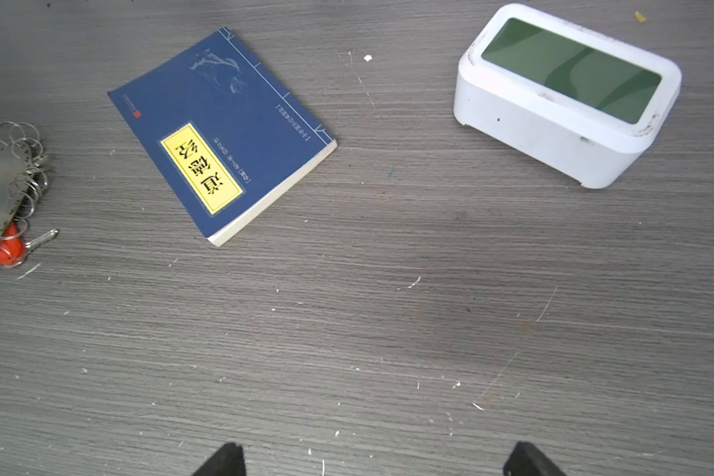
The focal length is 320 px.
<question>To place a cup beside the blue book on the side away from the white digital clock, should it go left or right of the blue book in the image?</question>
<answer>left</answer>
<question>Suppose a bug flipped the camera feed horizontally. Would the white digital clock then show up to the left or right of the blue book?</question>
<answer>left</answer>
